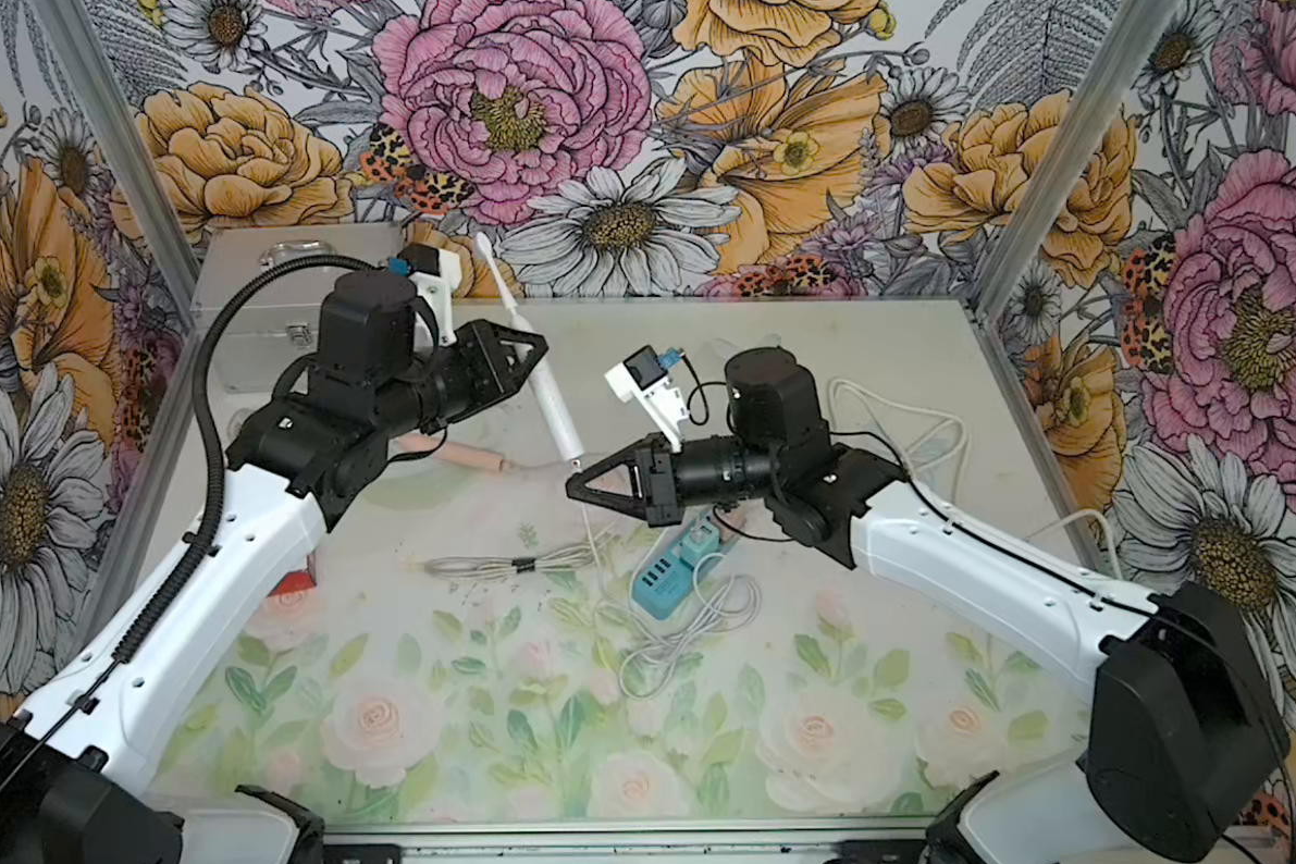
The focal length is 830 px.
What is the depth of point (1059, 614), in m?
0.479
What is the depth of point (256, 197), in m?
1.137
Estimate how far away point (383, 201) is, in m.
1.138
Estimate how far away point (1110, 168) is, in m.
1.006
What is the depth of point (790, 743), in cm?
83.8
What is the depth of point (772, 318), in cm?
125.3
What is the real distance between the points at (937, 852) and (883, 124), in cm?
81.1
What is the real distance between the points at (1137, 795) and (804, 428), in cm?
29.8
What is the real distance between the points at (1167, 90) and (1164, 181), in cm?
9.9
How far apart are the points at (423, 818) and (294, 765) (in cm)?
14.3
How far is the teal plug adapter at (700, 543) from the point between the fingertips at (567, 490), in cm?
22.9
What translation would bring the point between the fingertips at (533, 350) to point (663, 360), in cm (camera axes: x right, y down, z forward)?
11.2, 1.0, -3.8
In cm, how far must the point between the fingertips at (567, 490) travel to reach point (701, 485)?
12.3
